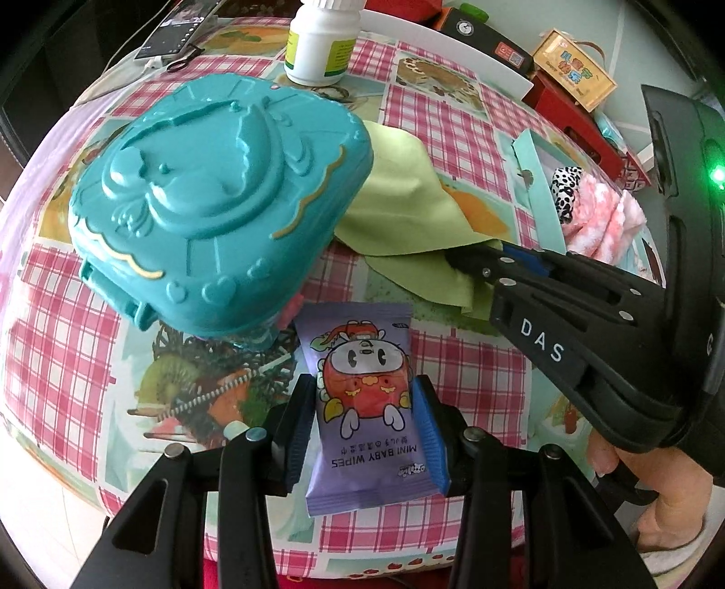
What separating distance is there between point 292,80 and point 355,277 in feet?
0.67

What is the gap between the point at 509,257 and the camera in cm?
12.4

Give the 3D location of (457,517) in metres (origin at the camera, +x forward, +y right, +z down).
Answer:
(0.119, 0.055, 0.117)

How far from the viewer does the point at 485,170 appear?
20.5cm

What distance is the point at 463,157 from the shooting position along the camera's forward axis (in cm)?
20.1

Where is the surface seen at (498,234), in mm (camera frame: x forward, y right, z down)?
(184, 102, -57)

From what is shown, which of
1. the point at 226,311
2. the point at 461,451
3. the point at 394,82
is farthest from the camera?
the point at 394,82

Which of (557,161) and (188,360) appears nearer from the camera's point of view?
(188,360)

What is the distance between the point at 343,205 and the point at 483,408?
140 millimetres

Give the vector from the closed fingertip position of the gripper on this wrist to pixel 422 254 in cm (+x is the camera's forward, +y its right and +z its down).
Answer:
(2.4, 3.5, -6.8)

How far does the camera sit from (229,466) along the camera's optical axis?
60 mm

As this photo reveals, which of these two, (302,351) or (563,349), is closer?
(563,349)

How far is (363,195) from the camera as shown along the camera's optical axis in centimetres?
14.9

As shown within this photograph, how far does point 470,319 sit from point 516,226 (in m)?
0.10

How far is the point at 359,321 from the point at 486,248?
7.7 cm

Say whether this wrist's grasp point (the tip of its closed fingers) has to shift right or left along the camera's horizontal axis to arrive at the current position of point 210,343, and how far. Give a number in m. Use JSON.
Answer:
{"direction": "left", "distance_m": 0.074}

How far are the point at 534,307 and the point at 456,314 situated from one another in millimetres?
77

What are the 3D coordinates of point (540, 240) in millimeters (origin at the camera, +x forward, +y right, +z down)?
(193, 150, -60)

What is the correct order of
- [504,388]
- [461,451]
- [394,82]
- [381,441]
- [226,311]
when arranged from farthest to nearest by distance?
[394,82] > [504,388] > [381,441] > [461,451] > [226,311]

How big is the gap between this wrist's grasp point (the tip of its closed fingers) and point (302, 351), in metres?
0.03

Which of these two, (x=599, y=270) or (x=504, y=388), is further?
(x=504, y=388)

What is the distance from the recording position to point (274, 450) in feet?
0.23

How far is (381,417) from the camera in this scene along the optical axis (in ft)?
0.35

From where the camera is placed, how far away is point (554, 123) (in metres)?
0.37

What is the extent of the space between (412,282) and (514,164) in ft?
0.65

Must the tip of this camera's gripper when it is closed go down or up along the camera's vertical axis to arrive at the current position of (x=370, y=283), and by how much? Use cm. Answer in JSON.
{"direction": "up", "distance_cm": 5.0}

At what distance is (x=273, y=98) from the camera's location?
0.06 m
